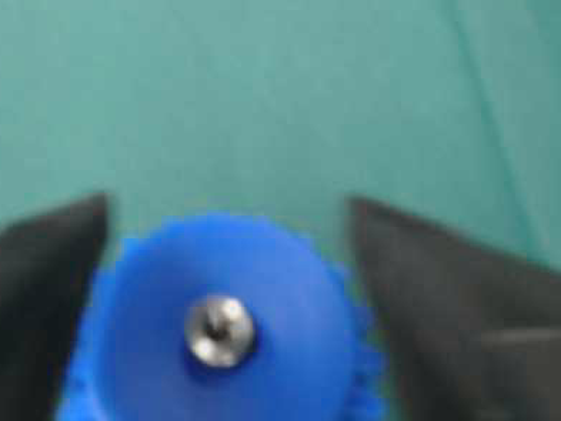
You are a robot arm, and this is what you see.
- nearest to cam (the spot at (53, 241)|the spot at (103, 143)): The spot at (53, 241).
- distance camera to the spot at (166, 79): 0.244 meters.
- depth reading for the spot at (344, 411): 0.175 meters.
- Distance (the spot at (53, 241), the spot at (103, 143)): 0.114 meters.
